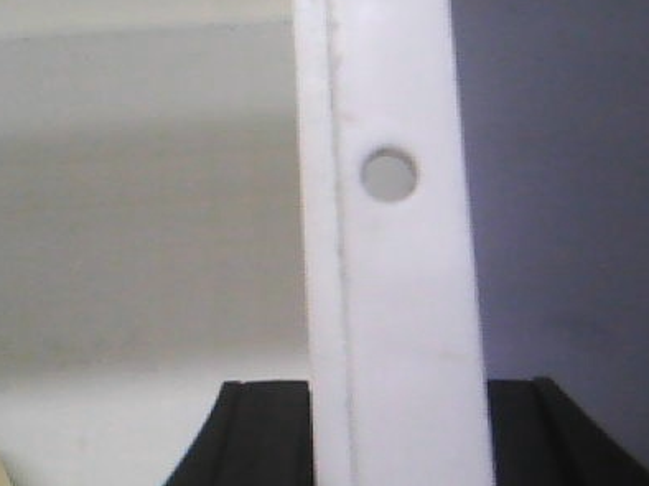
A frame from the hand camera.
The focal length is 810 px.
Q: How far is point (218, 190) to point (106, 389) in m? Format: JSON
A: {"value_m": 0.084}
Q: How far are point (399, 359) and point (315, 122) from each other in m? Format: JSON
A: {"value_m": 0.027}
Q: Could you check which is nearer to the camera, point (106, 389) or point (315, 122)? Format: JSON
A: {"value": "point (315, 122)"}
